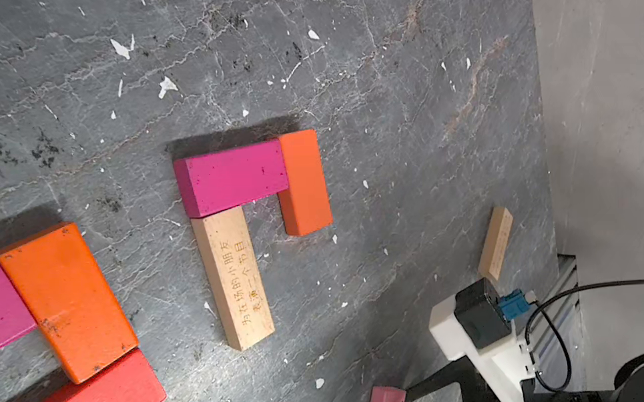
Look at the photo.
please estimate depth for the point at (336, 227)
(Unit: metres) 0.320 m
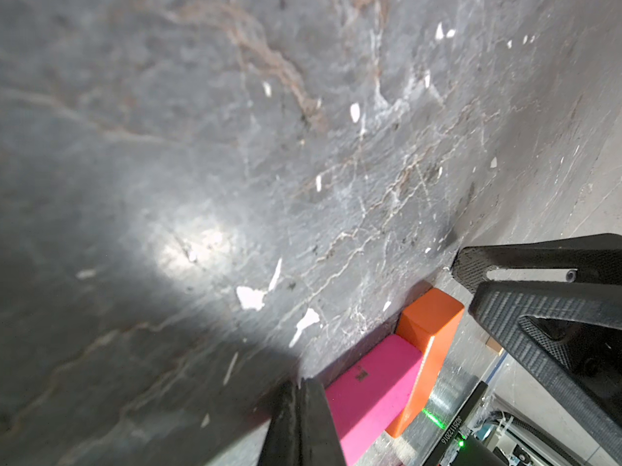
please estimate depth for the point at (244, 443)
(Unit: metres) 0.085 m
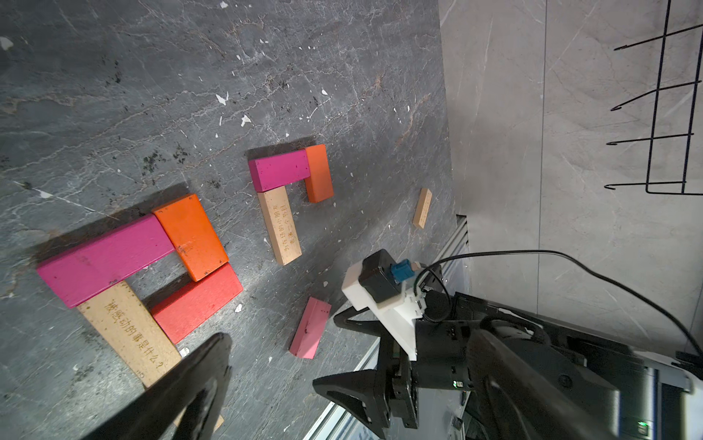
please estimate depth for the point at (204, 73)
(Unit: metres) 0.199 m
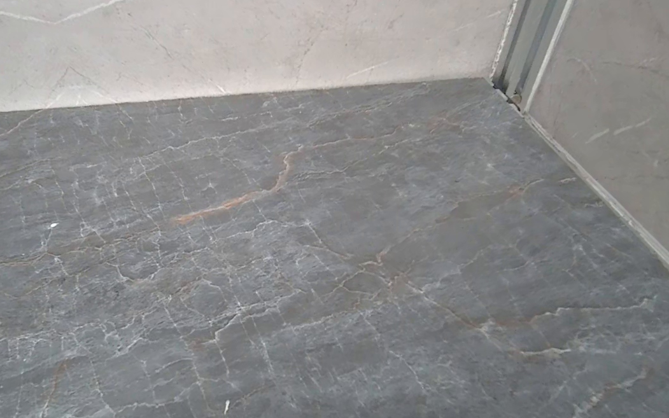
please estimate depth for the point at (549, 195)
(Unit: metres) 0.345 m
